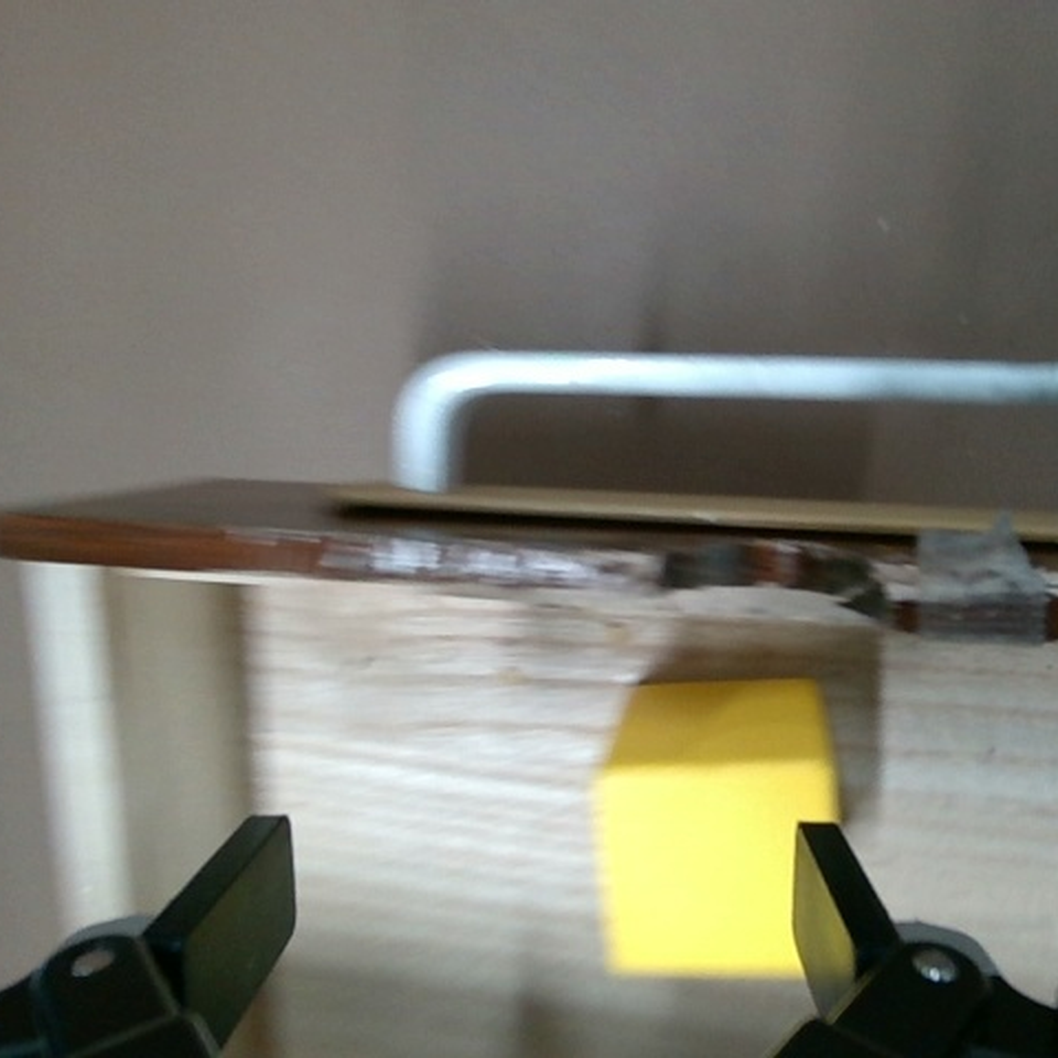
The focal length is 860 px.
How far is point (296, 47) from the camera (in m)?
0.321
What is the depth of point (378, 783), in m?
0.246
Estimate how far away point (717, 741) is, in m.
0.191
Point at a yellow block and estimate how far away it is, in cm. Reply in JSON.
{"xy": [708, 781], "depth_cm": 18.1}
